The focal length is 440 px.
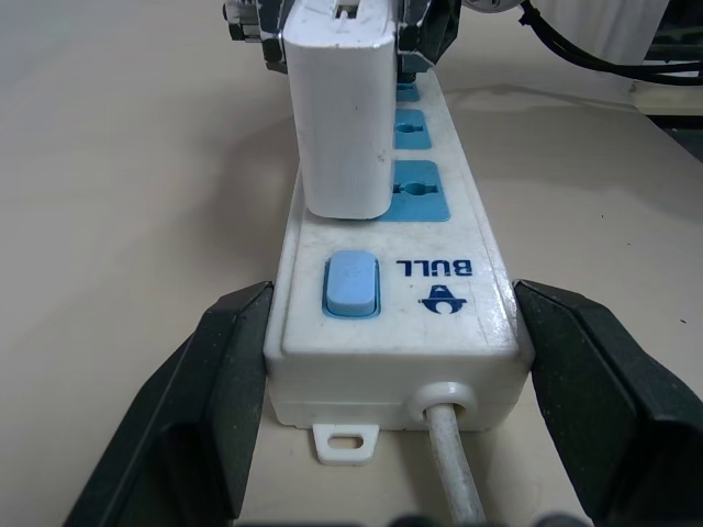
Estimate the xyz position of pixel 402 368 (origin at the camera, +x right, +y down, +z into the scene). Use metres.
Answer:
(0.011, 0.022, 0.091)

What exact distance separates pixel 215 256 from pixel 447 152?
8.9cm

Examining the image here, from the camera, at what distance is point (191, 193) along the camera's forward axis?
182 mm

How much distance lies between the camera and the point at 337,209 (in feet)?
0.360

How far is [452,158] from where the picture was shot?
0.476 feet

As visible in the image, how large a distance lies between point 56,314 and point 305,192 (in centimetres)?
9.2

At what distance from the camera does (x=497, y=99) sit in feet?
0.838

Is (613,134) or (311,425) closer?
(311,425)

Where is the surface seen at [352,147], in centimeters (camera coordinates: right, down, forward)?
(0.0, -2.6, 9.7)

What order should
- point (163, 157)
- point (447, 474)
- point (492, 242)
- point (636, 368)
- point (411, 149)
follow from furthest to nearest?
point (163, 157) > point (411, 149) > point (492, 242) > point (447, 474) > point (636, 368)

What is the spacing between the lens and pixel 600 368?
6.8 cm

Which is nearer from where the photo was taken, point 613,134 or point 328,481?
point 328,481

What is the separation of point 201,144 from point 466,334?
0.170 m

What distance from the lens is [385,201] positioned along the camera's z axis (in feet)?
0.367

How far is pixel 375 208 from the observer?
0.111 meters

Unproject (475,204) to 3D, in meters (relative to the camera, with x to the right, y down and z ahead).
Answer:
(0.036, -0.017, 0.126)

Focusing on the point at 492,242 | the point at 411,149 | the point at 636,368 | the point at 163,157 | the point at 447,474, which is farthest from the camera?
the point at 163,157

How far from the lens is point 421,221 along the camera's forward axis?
118mm

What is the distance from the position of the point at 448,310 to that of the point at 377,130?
0.042 meters

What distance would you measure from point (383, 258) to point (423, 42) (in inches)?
1.92

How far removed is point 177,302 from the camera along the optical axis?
0.458ft

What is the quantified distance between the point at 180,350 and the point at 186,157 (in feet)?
0.502

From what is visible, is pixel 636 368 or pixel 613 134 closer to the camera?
pixel 636 368
